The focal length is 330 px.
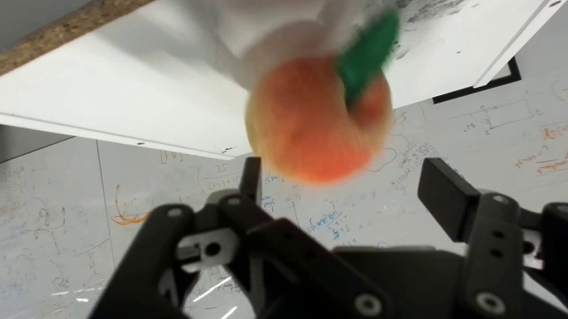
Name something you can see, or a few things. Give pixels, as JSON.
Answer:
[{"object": "plushie", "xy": [301, 128]}]

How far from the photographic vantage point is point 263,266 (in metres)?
0.10

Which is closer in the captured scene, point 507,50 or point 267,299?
point 267,299

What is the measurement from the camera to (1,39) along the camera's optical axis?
142 millimetres

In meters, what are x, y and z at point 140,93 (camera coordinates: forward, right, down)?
(0.196, -0.087, -0.041)

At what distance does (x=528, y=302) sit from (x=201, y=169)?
1355mm

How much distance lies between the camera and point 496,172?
2.763ft

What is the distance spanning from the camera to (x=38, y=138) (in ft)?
5.30

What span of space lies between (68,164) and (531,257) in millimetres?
1841

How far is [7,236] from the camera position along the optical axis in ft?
5.41

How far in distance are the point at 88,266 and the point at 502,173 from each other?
1.67 metres

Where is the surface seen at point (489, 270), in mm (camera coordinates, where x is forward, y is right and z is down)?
(77, 48, 26)

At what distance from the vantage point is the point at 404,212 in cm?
89.4

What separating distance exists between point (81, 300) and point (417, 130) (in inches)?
63.25

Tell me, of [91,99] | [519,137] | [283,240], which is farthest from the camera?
[519,137]

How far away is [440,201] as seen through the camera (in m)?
0.15

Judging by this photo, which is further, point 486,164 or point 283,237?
point 486,164

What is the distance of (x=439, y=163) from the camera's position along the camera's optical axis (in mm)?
153
